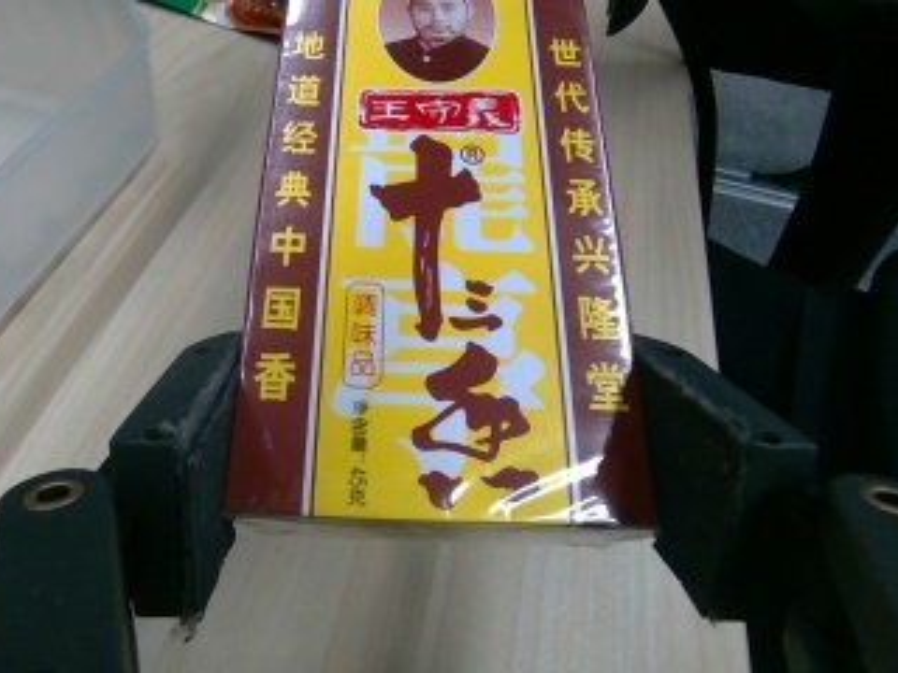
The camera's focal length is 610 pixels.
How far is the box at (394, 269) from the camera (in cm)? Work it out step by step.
Physical size ≈ 4.9 cm
Opposite edges: (253, 269), (621, 269)
Size in the image = 621 − 253 = 368 px
Depth = focal length × physical size ÷ size in the image = 610 × 4.9 ÷ 368 = 8.1 cm
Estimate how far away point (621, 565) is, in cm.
17.1
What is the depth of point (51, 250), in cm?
21.5
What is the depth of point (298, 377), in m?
0.076
